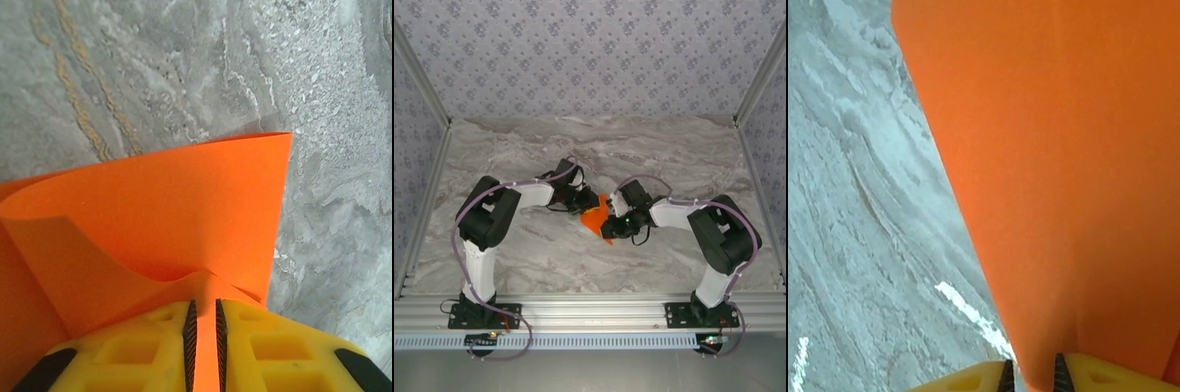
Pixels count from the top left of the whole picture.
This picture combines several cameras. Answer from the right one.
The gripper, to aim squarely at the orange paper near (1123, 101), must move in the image up.
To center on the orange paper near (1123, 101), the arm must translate right.
